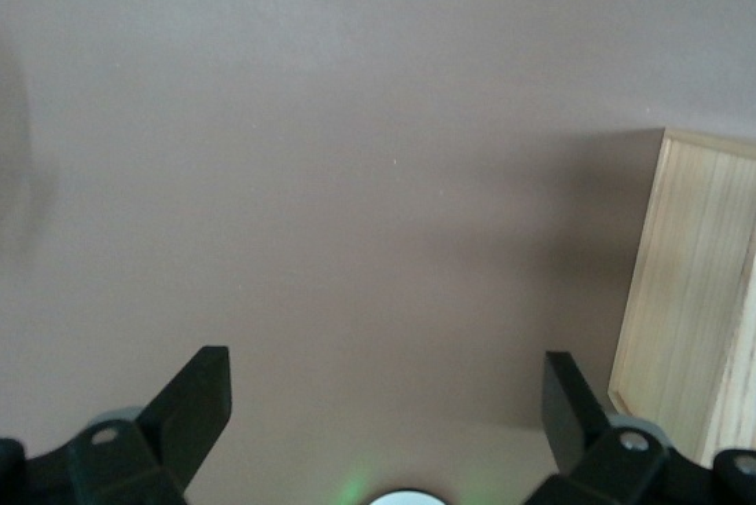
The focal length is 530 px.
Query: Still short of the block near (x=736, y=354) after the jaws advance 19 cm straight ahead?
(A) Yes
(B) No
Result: (A) Yes
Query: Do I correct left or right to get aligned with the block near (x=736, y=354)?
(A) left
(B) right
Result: (B) right
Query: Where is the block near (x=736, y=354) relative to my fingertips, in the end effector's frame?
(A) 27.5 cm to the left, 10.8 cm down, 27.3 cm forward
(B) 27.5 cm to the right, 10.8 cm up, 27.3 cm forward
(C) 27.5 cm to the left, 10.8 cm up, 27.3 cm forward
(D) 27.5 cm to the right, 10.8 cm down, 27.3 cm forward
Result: (D) 27.5 cm to the right, 10.8 cm down, 27.3 cm forward
